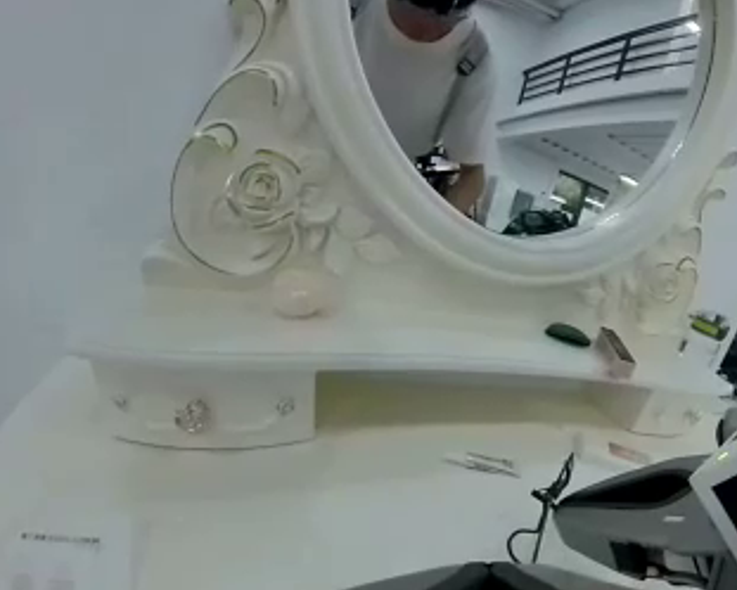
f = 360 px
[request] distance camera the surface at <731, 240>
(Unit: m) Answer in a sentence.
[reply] The camera is separated from the surface at <731, 240> by 0.392 metres.
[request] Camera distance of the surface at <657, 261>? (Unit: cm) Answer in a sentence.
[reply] From the lens, the surface at <657, 261> is about 38.6 centimetres away.
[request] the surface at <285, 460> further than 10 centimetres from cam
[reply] Yes.
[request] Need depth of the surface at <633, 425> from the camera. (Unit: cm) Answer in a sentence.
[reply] From the viewpoint of this photo, the surface at <633, 425> is 34.3 centimetres away.
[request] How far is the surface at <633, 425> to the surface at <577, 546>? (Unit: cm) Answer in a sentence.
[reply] The actual distance between the surface at <633, 425> and the surface at <577, 546> is close to 29.0 centimetres.
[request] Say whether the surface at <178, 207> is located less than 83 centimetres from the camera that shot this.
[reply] Yes.
